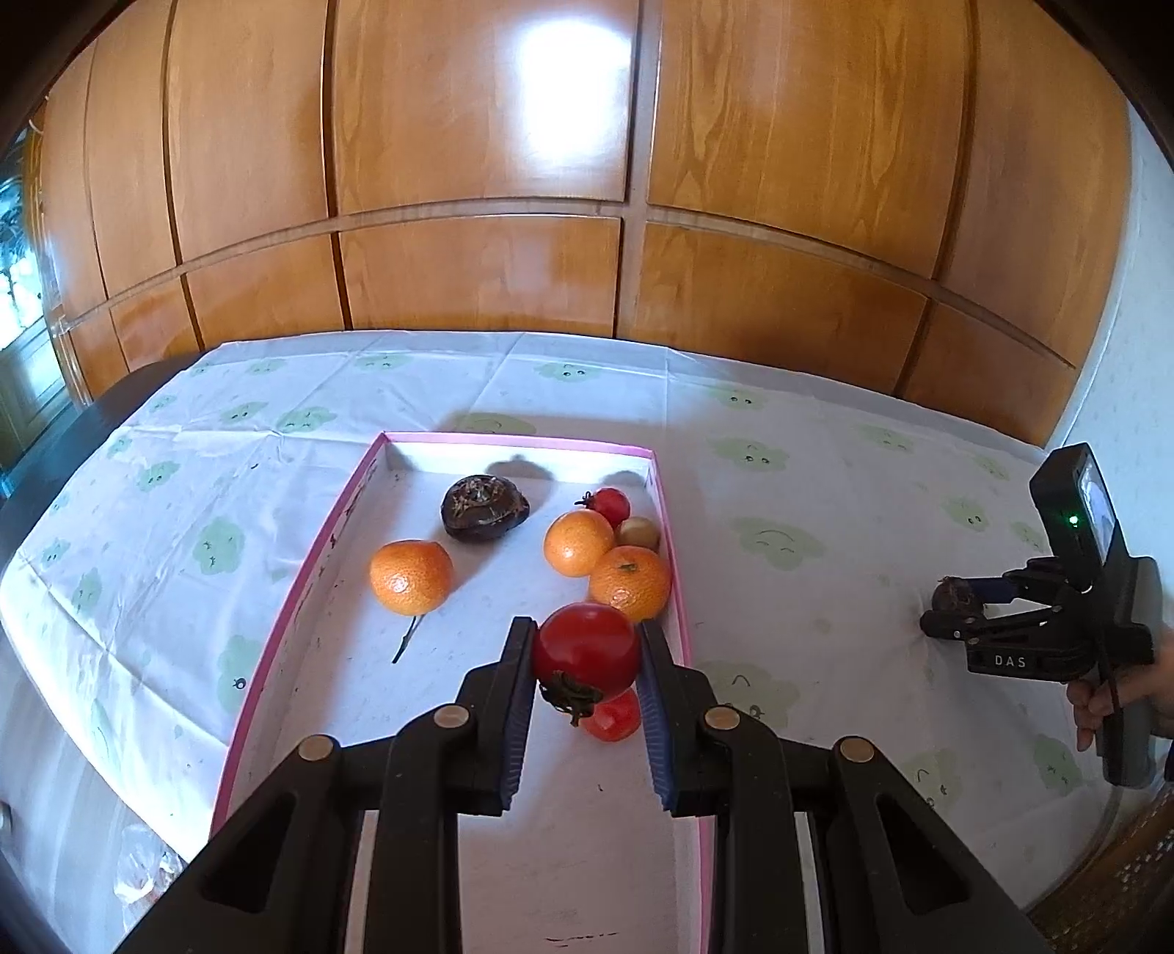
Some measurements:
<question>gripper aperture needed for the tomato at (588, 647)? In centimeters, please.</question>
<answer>~2.7 centimeters.</answer>
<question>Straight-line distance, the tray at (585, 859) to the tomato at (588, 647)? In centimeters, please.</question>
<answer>~11.2 centimeters.</answer>
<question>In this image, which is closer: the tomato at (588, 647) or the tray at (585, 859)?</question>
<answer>The tomato.</answer>
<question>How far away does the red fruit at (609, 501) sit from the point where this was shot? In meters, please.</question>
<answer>~0.260 meters.</answer>
